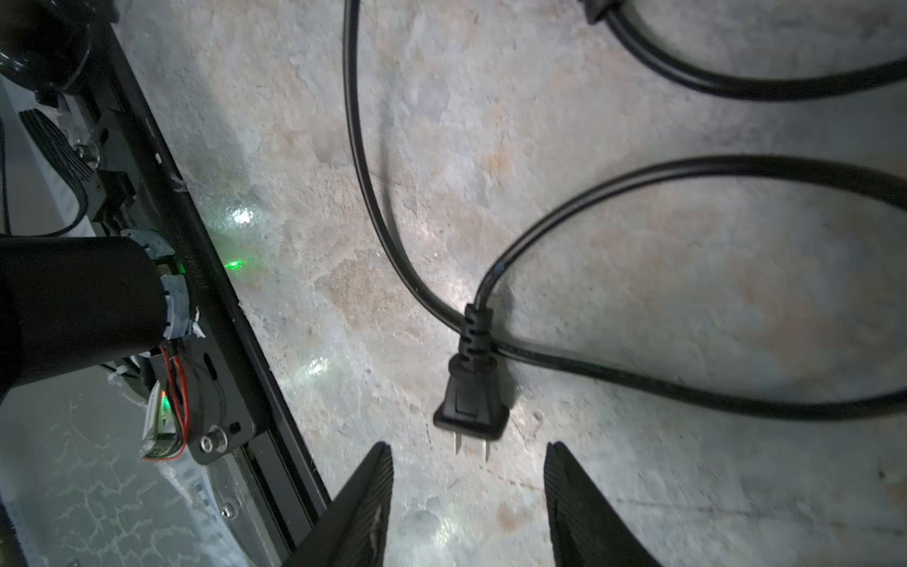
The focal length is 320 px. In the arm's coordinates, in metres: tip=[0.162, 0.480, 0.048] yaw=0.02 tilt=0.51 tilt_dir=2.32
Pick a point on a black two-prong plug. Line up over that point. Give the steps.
Black two-prong plug: at (474, 414)
Where the gripper would land: (487, 420)
Error right in the picture ≈ -0.005 m
Error up in the picture ≈ 0.001 m
Picture right, in the arm's axes = (cos(yaw), sin(yaw)) = (cos(0.02), sin(0.02)) = (1.000, 0.020)
Picture up, in the arm's axes = (-sin(yaw), cos(yaw)) = (-0.020, 1.000)
Move = error right * picture right + error up * picture up = -0.005 * (1.000, 0.020) + 0.001 * (-0.020, 1.000) = (-0.005, 0.001) m
Target = tip + move = (0.162, 0.480) + (-0.005, 0.001) = (0.157, 0.481) m
Distance to move = sqrt((-0.005)^2 + 0.001^2) = 0.005 m
Lined up already (within 0.02 m)? 0.005 < 0.02, so yes
